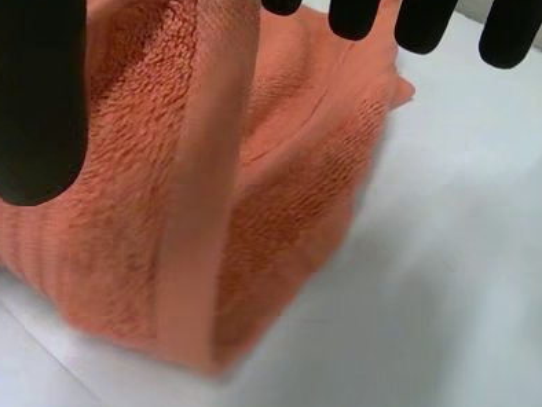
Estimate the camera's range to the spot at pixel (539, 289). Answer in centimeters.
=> 23.3 cm
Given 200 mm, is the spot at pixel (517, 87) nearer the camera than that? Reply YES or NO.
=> NO
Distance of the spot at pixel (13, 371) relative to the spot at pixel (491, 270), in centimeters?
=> 18.7 cm
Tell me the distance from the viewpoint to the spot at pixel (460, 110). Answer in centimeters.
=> 35.8 cm
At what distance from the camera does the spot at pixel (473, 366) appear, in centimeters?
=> 19.4 cm
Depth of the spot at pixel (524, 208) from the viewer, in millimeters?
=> 282 mm
